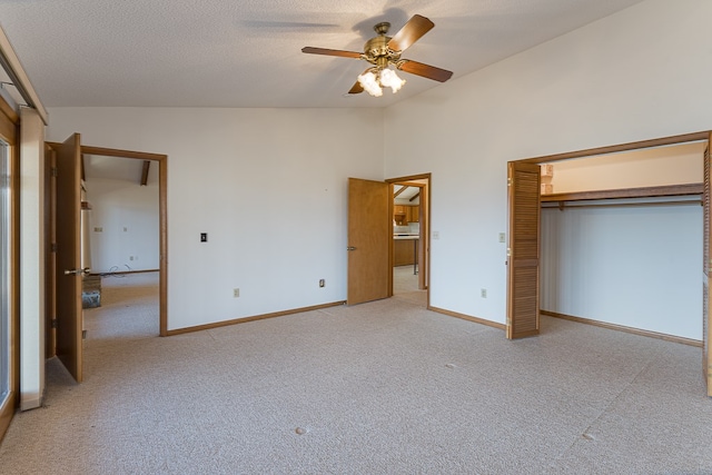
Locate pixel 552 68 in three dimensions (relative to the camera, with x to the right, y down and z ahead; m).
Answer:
(2.00, -1.72, 3.58)

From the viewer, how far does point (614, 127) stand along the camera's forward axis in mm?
3156

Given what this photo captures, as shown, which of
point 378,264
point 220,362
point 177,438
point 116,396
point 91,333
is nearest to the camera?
point 177,438

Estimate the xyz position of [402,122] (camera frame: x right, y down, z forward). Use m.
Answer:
(0.70, -1.73, 5.32)

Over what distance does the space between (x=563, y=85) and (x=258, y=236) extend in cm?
377

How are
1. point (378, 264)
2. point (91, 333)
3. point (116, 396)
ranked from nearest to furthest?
1. point (116, 396)
2. point (91, 333)
3. point (378, 264)

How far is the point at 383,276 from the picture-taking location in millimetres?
5668

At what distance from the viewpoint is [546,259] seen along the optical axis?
480cm

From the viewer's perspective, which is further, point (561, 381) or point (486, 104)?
point (486, 104)

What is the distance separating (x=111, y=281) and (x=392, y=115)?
6.86 meters

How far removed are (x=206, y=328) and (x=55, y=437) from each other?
2088 millimetres

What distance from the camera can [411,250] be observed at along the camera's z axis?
1002 cm

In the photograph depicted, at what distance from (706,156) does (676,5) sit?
1233mm

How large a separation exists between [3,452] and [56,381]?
0.98m

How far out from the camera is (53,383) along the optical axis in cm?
271

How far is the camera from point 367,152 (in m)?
5.47

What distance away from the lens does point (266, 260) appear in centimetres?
456

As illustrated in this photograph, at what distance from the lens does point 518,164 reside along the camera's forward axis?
376 centimetres

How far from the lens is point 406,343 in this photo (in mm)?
3625

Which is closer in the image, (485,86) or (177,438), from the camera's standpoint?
(177,438)

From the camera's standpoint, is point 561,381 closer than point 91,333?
Yes

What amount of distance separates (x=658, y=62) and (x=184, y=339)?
5.08 m

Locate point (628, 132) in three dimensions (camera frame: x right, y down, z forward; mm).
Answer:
(2379, -915, 3078)
